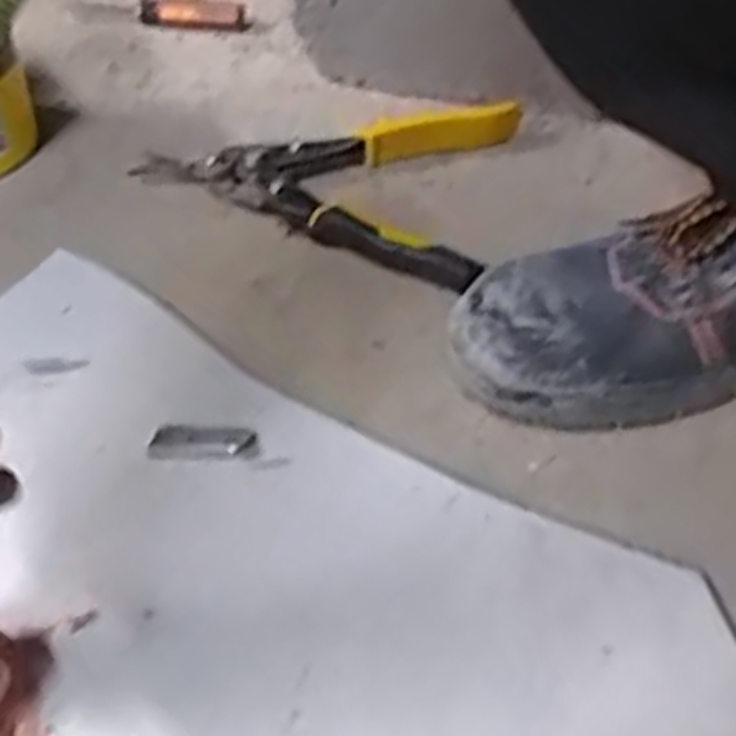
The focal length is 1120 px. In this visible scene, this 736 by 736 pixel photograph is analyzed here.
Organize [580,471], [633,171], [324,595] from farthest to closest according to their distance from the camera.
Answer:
[633,171] > [580,471] > [324,595]

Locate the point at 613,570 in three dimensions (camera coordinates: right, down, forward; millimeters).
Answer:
(103, 87, 488)

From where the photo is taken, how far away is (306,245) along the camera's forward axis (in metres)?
0.662

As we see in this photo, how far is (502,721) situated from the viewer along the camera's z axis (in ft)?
1.434

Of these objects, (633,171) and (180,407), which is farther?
(633,171)

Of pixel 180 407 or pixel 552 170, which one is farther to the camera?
pixel 552 170

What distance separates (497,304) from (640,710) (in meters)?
0.194

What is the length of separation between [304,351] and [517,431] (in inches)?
4.77

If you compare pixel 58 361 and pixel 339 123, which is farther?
pixel 339 123

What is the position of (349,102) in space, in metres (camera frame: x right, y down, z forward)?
(-0.014, -0.182, 0.787)

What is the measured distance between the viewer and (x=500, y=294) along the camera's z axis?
54.1 cm

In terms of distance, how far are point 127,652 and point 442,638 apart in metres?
0.131

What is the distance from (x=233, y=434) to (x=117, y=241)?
0.201 meters

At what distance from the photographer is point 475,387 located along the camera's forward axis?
552 mm

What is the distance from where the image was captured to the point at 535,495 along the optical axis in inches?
20.85

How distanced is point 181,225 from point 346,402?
0.192m

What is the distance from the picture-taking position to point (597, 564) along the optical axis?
490 millimetres

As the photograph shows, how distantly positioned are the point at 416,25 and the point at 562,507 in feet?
1.203

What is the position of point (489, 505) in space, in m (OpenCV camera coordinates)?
(0.054, 0.063, 0.512)

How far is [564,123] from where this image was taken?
0.741 m

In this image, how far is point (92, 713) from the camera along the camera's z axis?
1.421 feet

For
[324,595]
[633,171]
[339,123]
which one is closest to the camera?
[324,595]

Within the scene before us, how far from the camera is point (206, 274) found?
650 millimetres
